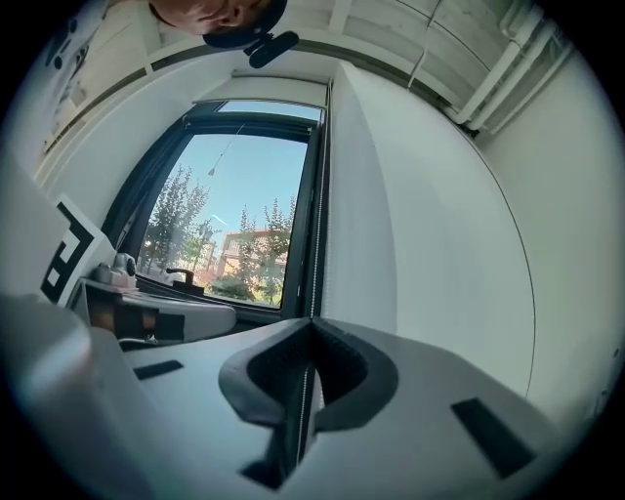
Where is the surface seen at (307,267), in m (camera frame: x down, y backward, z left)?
(0.045, -0.346, 0.016)

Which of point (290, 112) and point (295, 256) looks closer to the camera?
point (295, 256)

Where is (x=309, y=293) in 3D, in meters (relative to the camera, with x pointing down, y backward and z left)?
(0.096, -0.305, 0.010)

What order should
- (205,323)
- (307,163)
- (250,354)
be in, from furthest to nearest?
(307,163) > (205,323) > (250,354)

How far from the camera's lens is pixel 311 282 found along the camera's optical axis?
31.3 centimetres

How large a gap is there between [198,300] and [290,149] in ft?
1.983

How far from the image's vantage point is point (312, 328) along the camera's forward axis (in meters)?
0.095

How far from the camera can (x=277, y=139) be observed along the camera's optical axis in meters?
0.533

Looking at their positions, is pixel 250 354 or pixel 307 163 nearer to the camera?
pixel 250 354

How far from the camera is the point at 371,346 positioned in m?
0.060

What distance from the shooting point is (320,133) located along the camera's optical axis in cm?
51.7

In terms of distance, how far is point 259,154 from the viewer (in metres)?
0.504

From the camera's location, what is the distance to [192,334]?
0.284 ft

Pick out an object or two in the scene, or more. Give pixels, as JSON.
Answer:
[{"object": "chain", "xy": [319, 216]}]

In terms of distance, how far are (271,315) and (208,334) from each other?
232 mm

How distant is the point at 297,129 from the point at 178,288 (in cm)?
74.8

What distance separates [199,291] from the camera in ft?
1.240

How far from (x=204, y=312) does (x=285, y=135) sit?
2.251ft
